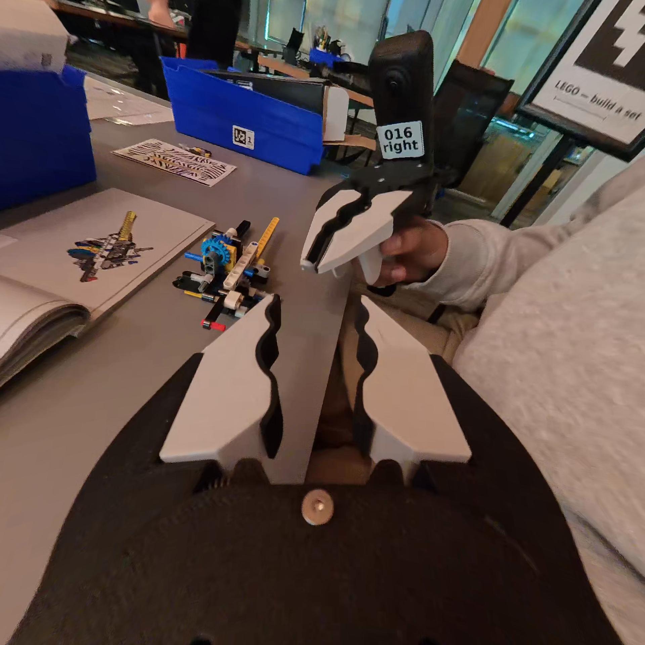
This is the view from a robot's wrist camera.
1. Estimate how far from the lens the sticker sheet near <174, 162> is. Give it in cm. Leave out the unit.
41.9
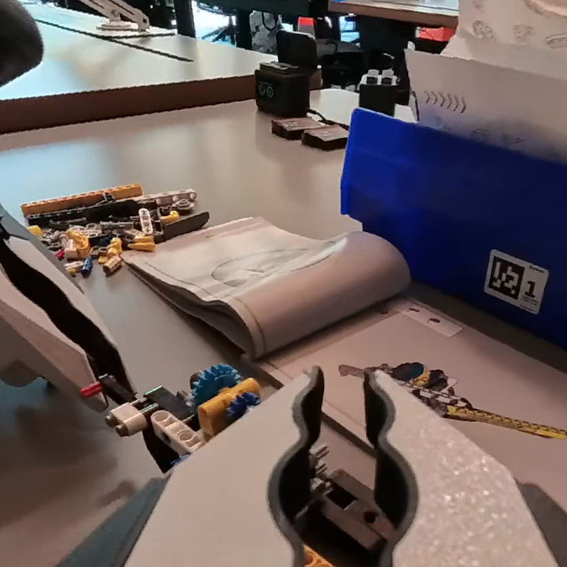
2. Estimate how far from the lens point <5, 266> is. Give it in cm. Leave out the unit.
29.1
